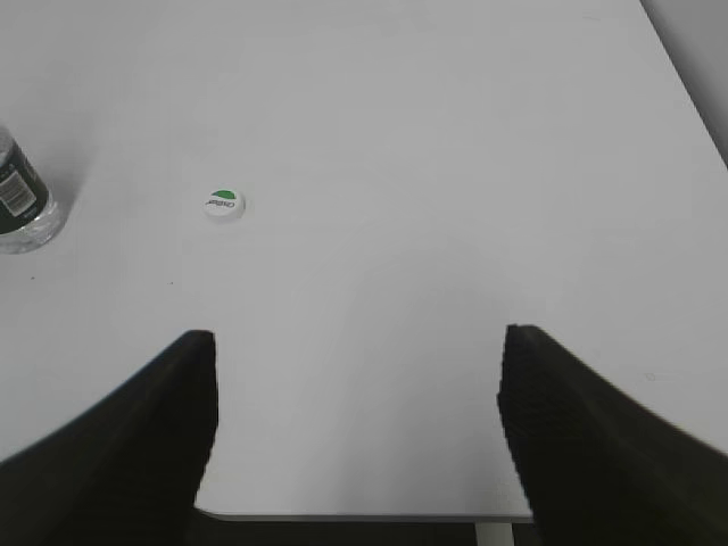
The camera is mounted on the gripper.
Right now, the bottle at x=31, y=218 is 38.0 centimeters from the gripper tips.
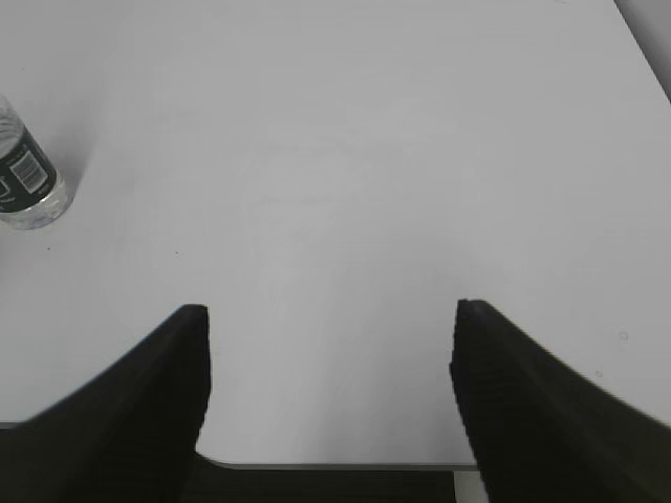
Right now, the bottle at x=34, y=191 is 36.9 centimeters from the gripper tips.
